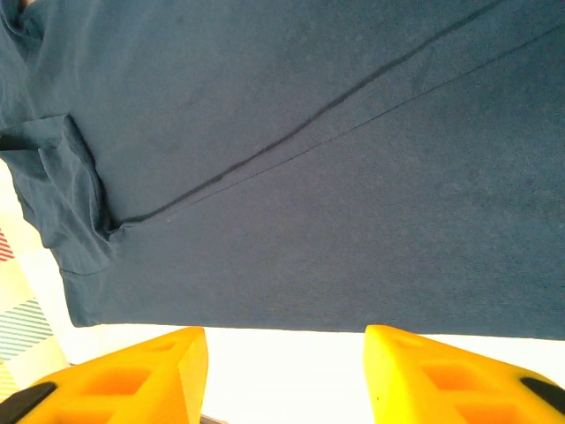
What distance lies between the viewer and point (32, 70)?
344mm

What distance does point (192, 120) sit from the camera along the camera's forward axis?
0.24 metres

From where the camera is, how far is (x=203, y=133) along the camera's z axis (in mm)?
235

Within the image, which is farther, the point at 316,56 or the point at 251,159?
the point at 251,159

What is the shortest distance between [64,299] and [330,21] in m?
0.53

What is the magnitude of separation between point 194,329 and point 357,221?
0.12 metres

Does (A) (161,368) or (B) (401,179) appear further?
(B) (401,179)

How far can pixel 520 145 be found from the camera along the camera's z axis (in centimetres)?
13.6

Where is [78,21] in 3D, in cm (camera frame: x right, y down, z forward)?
(-15.9, -15.2, 27.3)

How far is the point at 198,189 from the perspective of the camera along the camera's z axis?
0.26 metres

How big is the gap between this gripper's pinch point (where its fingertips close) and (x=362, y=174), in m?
0.11

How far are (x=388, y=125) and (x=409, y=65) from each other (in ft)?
0.09

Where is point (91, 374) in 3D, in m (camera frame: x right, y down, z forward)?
(-0.037, 0.031, 0.067)

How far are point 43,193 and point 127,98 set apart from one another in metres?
0.24

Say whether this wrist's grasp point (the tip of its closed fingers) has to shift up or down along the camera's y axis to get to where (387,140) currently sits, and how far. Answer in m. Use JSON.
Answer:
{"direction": "up", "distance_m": 0.070}

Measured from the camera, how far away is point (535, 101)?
12.9cm

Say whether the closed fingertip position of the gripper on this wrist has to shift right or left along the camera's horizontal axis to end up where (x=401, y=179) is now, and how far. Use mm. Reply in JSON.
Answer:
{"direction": "right", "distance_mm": 58}

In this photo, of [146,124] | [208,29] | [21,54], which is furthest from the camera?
[21,54]

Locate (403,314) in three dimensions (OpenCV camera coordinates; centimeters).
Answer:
(7.0, 5.7, 19.4)

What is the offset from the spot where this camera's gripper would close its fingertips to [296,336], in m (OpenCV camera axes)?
(0.011, 0.055, 0.160)

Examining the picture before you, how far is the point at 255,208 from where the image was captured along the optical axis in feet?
0.76

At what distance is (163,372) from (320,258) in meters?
0.15

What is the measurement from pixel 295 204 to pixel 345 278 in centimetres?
5.4

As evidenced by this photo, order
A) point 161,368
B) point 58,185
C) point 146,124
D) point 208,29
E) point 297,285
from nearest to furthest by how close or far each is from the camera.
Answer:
point 161,368, point 208,29, point 297,285, point 146,124, point 58,185

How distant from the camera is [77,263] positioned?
0.46m

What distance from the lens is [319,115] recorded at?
18.3cm

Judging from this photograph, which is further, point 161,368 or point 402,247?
point 402,247
